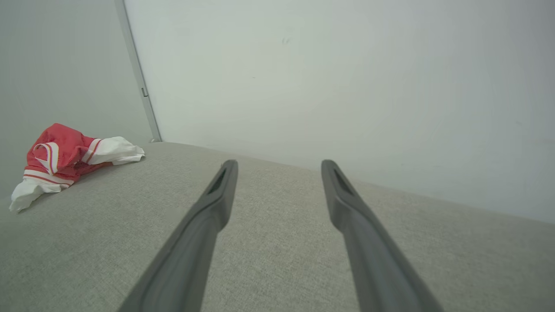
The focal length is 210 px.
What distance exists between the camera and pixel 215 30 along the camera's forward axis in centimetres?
62.6

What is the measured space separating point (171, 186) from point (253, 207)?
164mm

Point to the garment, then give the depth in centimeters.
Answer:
(64,160), 37.2 centimeters

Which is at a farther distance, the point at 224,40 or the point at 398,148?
the point at 224,40

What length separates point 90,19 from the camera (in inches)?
26.46

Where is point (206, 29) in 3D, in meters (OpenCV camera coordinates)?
(-0.216, -0.381, 0.638)

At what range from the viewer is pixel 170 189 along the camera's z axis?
358 mm

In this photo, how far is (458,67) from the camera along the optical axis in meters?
0.40

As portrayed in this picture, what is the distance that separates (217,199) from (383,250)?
2.39 inches

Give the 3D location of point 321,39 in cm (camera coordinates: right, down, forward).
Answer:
(10.5, -27.1, 49.7)

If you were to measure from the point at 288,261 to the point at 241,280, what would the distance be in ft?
0.17

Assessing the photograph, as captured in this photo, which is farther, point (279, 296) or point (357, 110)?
point (357, 110)

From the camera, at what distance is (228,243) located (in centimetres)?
24.8

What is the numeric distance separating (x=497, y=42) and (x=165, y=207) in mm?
629

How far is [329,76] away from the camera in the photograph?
52.0 cm

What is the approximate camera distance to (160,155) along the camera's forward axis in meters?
0.51

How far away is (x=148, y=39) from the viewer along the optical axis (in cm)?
77.3

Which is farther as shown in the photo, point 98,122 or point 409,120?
point 98,122
